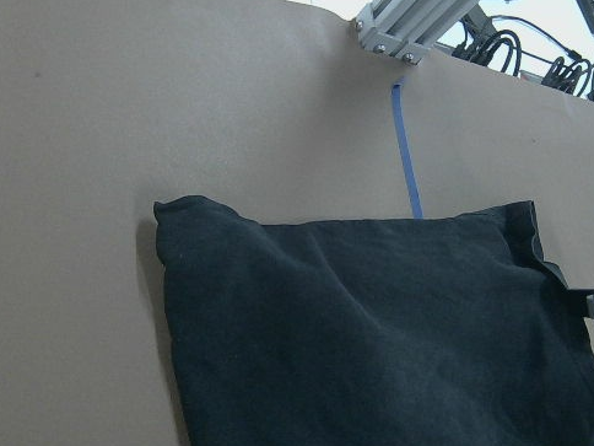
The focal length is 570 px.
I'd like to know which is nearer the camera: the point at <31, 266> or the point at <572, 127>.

The point at <31, 266>.

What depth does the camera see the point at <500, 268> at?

47.0 cm.

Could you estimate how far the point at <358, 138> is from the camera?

46.0 cm.

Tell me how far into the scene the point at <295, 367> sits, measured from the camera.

34.1 cm.

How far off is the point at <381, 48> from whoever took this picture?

49.5 cm.

